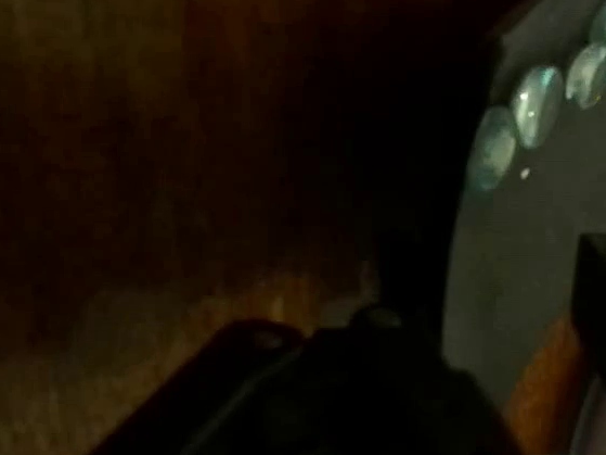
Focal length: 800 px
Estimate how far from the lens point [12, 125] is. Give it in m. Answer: About 0.112 metres.
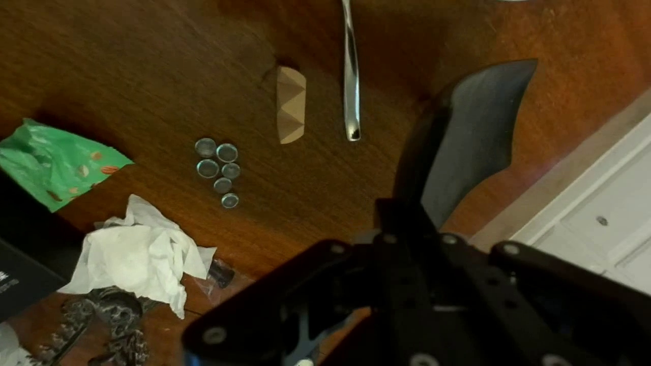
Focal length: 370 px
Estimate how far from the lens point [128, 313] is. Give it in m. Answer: About 0.413 metres.
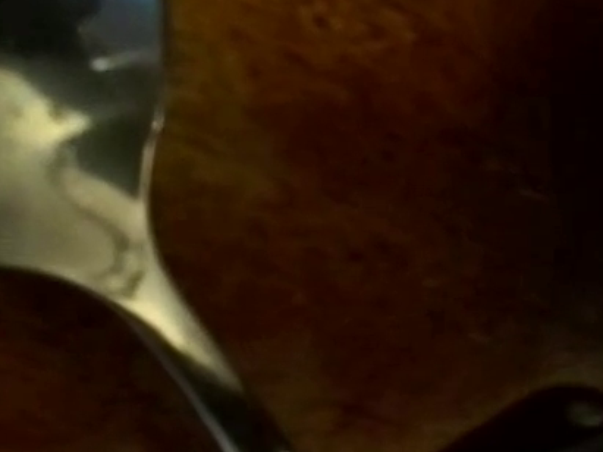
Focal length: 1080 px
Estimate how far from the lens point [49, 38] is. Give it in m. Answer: About 0.110 metres.
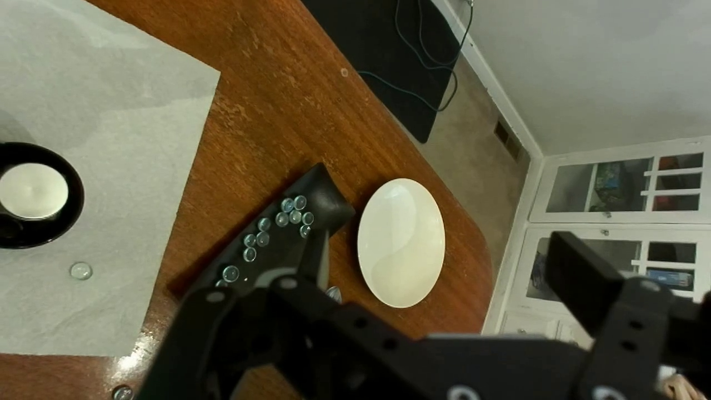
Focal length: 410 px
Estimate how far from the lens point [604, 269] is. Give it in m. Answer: About 0.127 metres.
